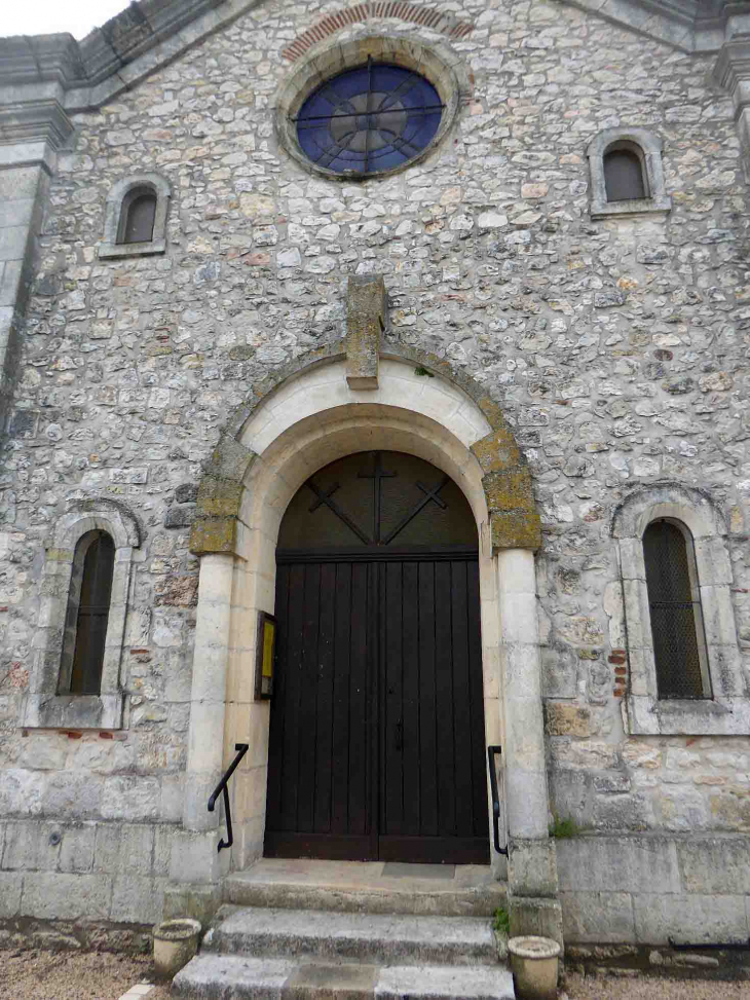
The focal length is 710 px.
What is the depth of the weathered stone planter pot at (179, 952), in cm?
410.9
